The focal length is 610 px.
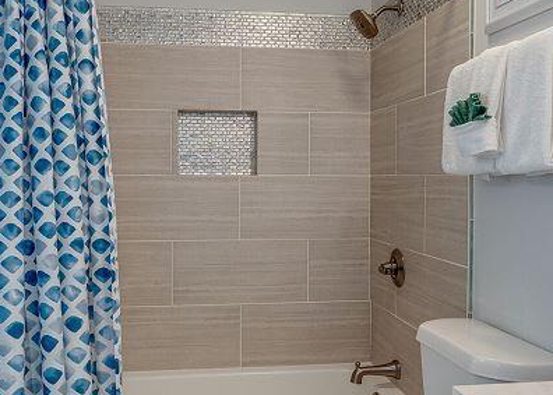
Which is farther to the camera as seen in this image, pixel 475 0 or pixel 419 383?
pixel 419 383

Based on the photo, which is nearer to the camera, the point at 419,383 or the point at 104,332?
the point at 104,332

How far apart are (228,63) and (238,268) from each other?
37.8 inches

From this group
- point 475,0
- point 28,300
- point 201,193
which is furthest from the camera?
point 201,193

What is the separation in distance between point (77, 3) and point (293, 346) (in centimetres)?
187

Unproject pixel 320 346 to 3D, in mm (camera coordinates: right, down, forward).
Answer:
(209, 717, 2951)

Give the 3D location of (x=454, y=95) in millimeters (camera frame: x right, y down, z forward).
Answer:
(527, -303, 1830)

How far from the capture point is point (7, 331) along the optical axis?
1.57 metres

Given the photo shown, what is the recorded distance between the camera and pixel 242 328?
9.44 ft

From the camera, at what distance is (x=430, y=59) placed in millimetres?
2300

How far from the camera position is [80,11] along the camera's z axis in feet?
5.68

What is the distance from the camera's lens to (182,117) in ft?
9.31

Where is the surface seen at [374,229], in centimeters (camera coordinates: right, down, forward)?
(46, 15, 291)

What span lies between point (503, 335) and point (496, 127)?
0.61 m

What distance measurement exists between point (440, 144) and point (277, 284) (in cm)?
109

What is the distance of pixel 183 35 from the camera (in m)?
2.79

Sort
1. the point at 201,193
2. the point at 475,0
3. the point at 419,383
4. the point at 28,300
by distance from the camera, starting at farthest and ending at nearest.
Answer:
the point at 201,193
the point at 419,383
the point at 475,0
the point at 28,300

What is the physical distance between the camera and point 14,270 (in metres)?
1.58

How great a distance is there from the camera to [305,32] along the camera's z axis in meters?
2.89

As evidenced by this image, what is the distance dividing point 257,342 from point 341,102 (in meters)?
1.21

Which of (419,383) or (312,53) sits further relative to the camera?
(312,53)

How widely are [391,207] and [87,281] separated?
143 centimetres

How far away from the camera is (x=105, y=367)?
5.79 ft
